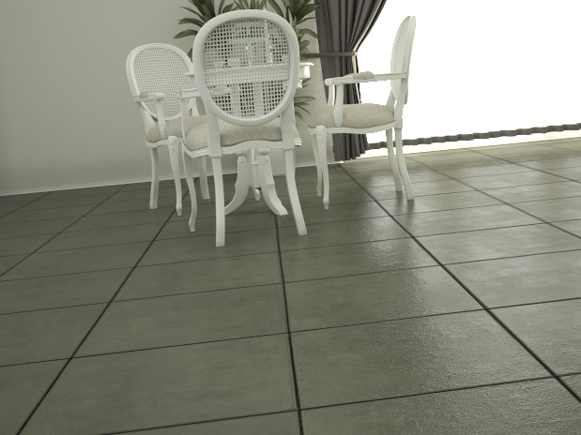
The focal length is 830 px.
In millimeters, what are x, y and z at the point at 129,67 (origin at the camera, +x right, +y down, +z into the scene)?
(-1021, -951, 5296)

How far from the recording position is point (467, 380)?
191cm

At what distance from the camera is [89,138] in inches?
281

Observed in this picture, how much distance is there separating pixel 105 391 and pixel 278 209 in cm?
259

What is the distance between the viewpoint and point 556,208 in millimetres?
3973

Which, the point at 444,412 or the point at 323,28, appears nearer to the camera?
the point at 444,412

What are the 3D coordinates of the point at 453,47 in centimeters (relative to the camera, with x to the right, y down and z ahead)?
(143, -149, 710)

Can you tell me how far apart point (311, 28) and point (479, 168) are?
209cm

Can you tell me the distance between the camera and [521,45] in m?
7.04

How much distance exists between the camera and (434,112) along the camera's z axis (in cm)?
719

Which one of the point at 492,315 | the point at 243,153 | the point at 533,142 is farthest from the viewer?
the point at 533,142

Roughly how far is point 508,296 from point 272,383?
35.2 inches

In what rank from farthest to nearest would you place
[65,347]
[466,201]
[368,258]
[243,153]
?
[243,153] → [466,201] → [368,258] → [65,347]

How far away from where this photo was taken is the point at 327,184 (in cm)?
464

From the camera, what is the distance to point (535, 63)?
7132mm

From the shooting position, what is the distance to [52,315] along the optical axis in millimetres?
2928

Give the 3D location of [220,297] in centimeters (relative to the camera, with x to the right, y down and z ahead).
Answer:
(-24, 28, 292)

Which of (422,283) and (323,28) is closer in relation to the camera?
(422,283)

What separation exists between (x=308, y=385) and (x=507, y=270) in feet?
3.79

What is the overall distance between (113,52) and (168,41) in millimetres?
468

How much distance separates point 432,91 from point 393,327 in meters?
5.08

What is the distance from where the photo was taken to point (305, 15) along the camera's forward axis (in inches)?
261

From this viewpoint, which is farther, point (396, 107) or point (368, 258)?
point (396, 107)
